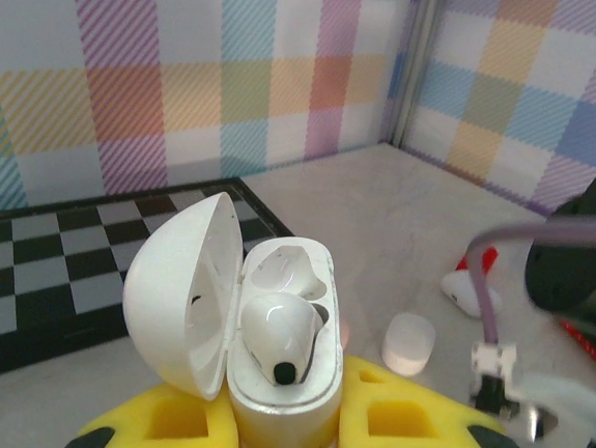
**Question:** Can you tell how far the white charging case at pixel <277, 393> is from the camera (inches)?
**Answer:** 2.4 in.

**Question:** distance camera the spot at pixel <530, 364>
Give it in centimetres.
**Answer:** 37.8 cm.

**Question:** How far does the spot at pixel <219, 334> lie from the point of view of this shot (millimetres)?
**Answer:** 70 mm.

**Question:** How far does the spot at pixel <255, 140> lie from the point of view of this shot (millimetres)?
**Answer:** 653 mm.

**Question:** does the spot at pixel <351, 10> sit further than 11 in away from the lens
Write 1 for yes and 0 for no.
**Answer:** 1

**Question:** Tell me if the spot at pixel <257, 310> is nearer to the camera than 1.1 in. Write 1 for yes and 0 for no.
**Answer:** 0

